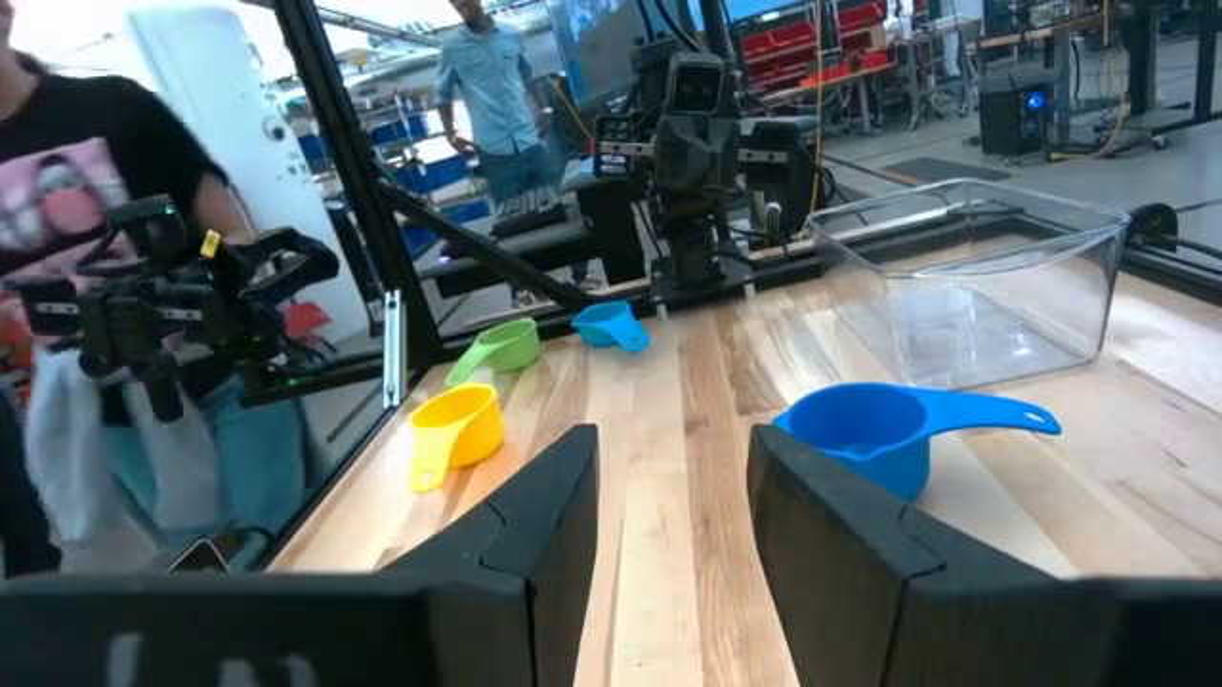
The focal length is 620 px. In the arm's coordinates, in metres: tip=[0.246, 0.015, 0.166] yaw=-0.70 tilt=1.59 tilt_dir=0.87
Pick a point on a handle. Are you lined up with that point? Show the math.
Handle: at (961, 411)
Where the gripper would land if lowered straight down: below the image
Gap right in the image ≈ 0.143 m
Gap up in the image ≈ 0.208 m
Image right, in the arm's axes = (cos(yaw), sin(yaw)) = (cos(-0.70), sin(-0.70)) = (0.765, -0.644)
Image up, in the arm's axes = (-sin(yaw), cos(yaw)) = (0.644, 0.765)
Move = gap right × image right + gap up × image up = 0.143 × (0.765, -0.644) + 0.208 × (0.644, 0.765) = (0.243, 0.067) m
New position = tip + move = (0.246, 0.015) + (0.243, 0.067) = (0.489, 0.082) m
Length of the move = √(0.243² + 0.067²) = 0.252 m
Lined up (within 0.02 m)? 0.252 ≥ 0.02, so no
